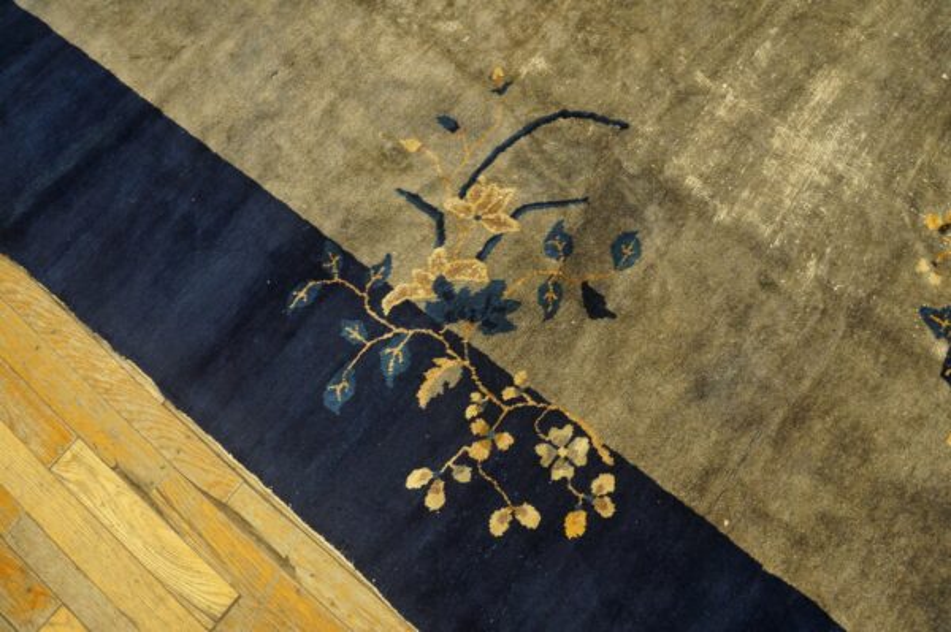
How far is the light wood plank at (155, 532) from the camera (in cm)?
104.3
